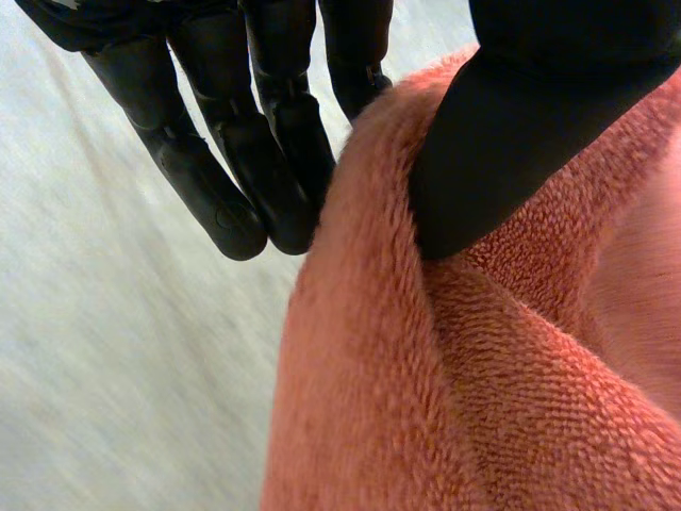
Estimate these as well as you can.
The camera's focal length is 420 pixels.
the spot at (113, 175) camera range = 22 inches
the spot at (90, 246) range from camera = 20 inches
the spot at (189, 409) distance to camera = 20 inches
distance the spot at (189, 409) to the spot at (73, 83) = 18 inches
true distance the spot at (90, 246) to the spot at (113, 175) = 4 inches
